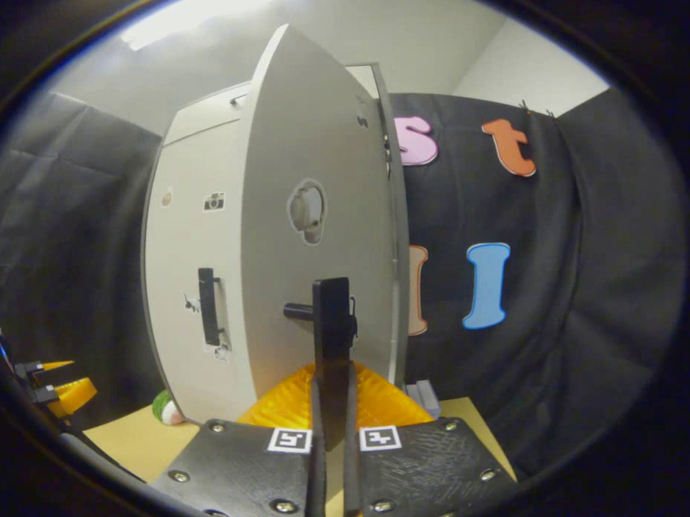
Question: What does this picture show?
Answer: Your gripper is at the black handle of a pale cabinet whose door stands partly open, with black curtains and colorful letter cutouts behind it.

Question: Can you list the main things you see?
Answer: Cabinet, handles, letter cutouts, black curtains, gripper, ball

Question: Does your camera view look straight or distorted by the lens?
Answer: Distorted, with a fisheye look and dark corners

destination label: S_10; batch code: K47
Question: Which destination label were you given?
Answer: S_10

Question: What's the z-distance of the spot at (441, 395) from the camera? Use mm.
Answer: 678

